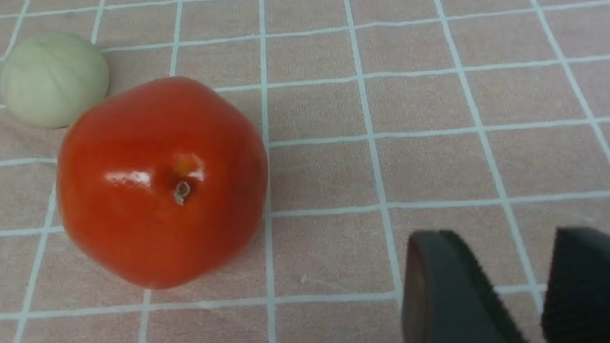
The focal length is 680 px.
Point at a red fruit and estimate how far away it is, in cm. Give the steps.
Position in the image: (161, 161)
Edges: (65, 229), (260, 137)
Apparent size = sqrt((260 - 65)**2 + (229 - 137)**2) = 216 px
Actual size ~ 7.8 cm
Depth = focal length * actual size / apparent size = 680 * 7.8 / 216 = 24.6 cm
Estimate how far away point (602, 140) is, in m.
0.292
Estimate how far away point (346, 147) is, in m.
0.310
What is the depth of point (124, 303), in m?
0.271
